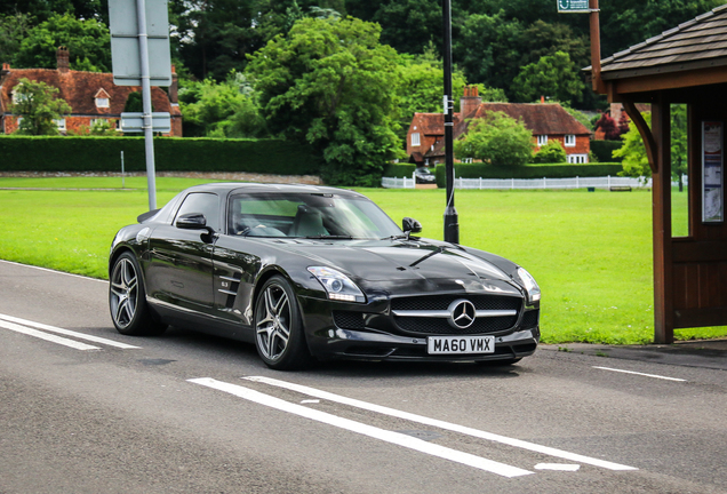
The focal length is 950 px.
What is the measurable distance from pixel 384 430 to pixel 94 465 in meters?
1.65

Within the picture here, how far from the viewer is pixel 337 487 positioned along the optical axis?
14.6 feet

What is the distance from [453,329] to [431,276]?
447mm

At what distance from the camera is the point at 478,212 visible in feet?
126

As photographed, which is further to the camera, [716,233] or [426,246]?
[716,233]

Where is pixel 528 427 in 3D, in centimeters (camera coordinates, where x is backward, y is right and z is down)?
(-567, 99, 108)

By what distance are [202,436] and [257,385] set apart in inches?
56.4

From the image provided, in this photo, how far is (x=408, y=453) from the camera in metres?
5.03

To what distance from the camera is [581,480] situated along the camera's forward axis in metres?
4.55

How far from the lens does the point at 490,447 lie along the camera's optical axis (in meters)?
5.15

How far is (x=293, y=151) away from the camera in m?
79.2

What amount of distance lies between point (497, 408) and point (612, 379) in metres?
1.73

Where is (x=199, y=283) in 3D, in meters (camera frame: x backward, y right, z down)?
(-8.46, -1.47, 0.32)

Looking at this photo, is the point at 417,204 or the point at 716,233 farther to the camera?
the point at 417,204

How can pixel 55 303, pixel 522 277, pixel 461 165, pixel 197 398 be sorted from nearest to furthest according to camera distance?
pixel 197 398 → pixel 522 277 → pixel 55 303 → pixel 461 165

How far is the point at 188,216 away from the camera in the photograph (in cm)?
834

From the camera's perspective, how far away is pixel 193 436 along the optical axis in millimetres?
5426

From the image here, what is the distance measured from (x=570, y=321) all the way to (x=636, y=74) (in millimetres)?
3230

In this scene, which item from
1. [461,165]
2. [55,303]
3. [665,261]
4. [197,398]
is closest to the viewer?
[197,398]

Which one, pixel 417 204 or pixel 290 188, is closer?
pixel 290 188

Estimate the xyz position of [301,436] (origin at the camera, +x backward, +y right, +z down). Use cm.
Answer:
(-541, -36, 108)

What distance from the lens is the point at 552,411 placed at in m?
6.17

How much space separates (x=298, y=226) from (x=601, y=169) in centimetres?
7087
